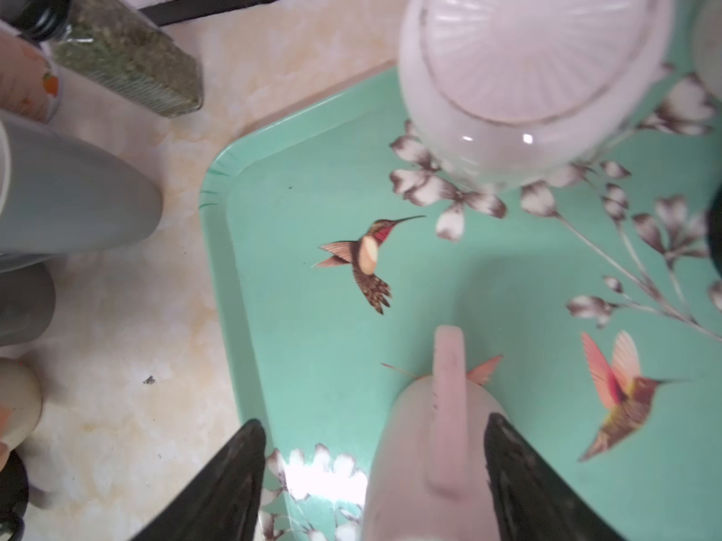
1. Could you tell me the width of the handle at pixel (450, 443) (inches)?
0.5in
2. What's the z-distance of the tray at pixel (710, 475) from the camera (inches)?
6.3in
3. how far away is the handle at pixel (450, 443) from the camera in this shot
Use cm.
11.6cm
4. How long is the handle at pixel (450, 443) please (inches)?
2.7in
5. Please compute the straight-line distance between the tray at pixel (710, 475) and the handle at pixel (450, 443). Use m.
0.158m
